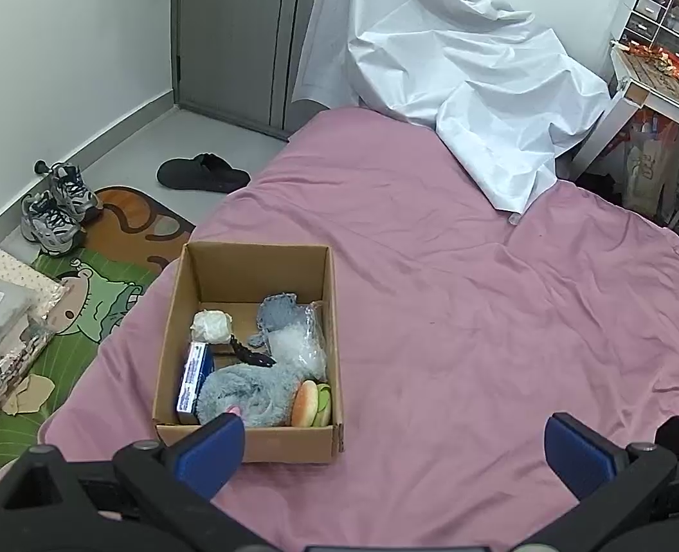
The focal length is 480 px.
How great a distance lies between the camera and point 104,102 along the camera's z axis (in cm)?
140.4

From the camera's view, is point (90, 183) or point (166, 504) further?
point (90, 183)

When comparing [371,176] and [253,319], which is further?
[371,176]

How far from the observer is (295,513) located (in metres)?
0.398

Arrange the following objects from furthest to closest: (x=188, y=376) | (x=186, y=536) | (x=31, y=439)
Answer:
(x=31, y=439)
(x=188, y=376)
(x=186, y=536)

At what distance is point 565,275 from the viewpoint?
24.65 inches

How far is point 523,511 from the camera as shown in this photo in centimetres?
39.7

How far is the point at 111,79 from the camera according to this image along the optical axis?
138.4cm

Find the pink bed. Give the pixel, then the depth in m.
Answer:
[498,286], 0.603 m

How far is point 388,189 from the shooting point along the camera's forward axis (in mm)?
721

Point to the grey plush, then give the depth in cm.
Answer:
(251, 392), 40.6 cm

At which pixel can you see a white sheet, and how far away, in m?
[453, 67], 0.918 m

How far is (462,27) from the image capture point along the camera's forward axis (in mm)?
946

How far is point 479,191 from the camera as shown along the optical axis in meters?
0.743

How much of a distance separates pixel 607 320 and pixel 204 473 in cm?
60.7

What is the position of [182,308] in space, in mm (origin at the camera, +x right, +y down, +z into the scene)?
(-157, 31, 461)

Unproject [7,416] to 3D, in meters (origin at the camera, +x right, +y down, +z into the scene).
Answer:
(-0.737, 0.287, 0.828)

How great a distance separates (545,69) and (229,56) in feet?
3.616

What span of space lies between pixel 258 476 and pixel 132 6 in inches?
59.88

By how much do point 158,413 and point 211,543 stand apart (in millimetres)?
337
